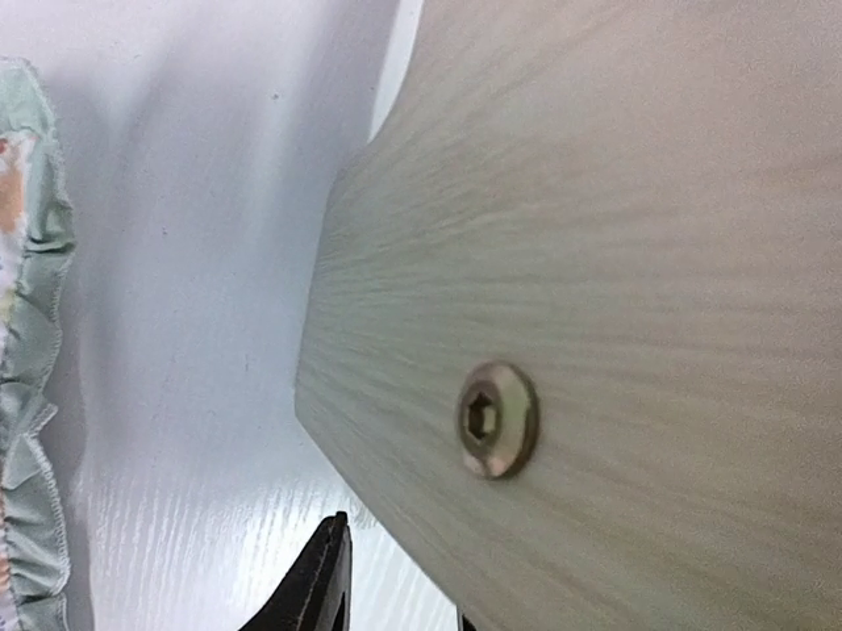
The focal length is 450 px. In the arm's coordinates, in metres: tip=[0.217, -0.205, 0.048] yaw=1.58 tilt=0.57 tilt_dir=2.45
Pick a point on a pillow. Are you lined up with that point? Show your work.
Pillow: pixel (26, 396)
Spot straight below the gripper: (349, 468)
Gap right in the image ≈ -0.088 m
Gap up in the image ≈ 0.033 m
Image right, in the arm's axes = (cos(yaw), sin(yaw)) = (cos(1.58), sin(1.58)) = (-0.009, 1.000)
Image up, in the arm's axes = (-sin(yaw), cos(yaw)) = (-1.000, -0.009)
Move = gap right · image right + gap up · image up = -0.088 · (-0.009, 1.000) + 0.033 · (-1.000, -0.009) = (-0.032, -0.088) m
New position = tip + move = (0.217, -0.205) + (-0.032, -0.088) = (0.185, -0.293) m
Length of the move = √((-0.032)² + (-0.088)²) = 0.094 m
Lined up (within 0.02 m)? 0.094 ≥ 0.02, so no
